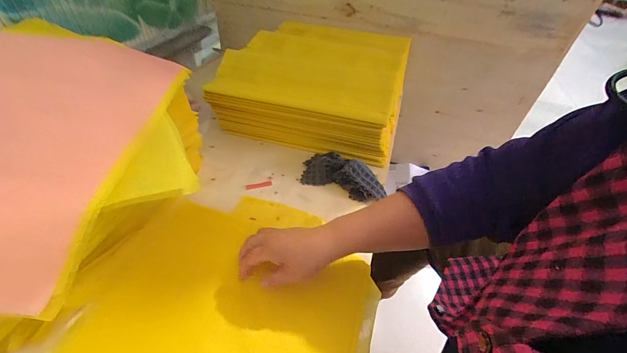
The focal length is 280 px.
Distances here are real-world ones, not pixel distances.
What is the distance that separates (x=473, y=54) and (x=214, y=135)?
725 mm

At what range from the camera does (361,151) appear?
56.7 centimetres

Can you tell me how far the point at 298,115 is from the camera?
52.2cm

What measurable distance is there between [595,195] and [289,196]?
0.39 meters

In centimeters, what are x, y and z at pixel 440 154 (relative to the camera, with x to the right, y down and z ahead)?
(44.4, -7.7, 96.9)

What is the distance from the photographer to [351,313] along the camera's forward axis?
36.2 centimetres

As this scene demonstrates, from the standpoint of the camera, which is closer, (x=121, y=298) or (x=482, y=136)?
(x=121, y=298)

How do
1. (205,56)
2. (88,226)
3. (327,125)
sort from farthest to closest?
1. (205,56)
2. (327,125)
3. (88,226)

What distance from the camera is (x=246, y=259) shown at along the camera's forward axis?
0.37 metres

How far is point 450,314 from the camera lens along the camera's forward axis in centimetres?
38.0

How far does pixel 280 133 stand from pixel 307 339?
39.1cm

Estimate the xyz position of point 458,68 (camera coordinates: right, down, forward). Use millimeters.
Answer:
(418, -310, 796)

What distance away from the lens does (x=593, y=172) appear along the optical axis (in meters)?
0.20

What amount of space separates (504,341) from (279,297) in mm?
254

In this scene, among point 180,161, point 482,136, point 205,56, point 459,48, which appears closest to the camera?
point 180,161

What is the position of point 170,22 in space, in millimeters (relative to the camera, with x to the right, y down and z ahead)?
(-409, -442, 793)

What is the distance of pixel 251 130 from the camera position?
60.9 centimetres

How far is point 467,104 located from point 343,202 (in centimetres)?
60.9

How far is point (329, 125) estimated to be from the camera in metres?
0.53

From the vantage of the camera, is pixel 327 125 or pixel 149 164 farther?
pixel 327 125

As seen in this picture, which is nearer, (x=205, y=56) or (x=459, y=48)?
(x=459, y=48)

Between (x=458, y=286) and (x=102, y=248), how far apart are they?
529 mm

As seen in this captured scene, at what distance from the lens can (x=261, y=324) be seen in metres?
0.34
